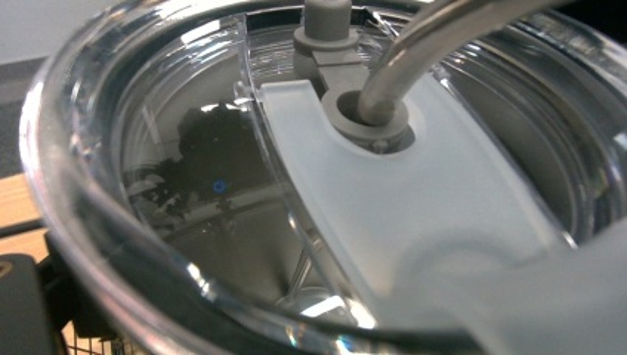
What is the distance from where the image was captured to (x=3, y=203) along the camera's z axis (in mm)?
248

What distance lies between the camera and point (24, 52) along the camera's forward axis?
4.245 ft

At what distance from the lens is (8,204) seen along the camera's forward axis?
247 millimetres

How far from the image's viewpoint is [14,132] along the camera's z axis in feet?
3.73

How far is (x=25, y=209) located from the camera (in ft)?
0.81

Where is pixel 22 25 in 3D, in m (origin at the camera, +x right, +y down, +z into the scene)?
(-1.122, -0.587, 1.234)

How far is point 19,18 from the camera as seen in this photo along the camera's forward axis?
1.22m

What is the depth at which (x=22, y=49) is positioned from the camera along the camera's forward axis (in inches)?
50.68

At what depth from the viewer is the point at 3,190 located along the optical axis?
0.26m
